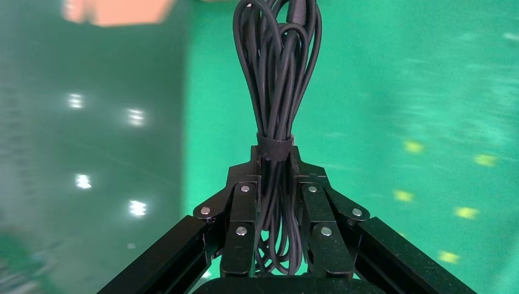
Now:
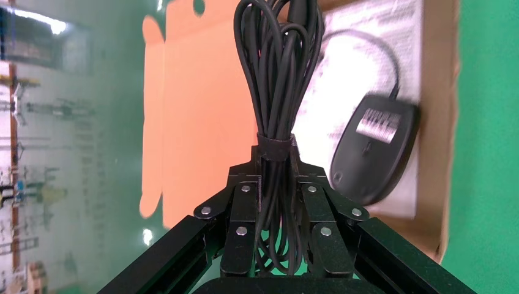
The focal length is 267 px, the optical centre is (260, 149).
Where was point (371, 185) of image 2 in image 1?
out of view
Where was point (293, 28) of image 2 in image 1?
moved
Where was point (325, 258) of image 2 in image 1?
on the gripper
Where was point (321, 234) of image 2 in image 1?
on the gripper
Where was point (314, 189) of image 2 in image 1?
on the gripper
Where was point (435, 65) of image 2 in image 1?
out of view
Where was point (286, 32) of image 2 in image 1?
moved
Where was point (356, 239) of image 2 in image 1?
on the gripper
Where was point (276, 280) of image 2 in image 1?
on the gripper
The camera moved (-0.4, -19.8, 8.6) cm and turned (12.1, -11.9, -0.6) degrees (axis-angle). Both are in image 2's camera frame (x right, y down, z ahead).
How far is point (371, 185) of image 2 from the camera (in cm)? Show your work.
Same point in image 1: out of view, so can't triangulate
Depth ~ 24.6 cm
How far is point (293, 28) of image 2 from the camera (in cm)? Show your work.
Same point in image 1: it moved, so can't triangulate
Depth ~ 12.5 cm
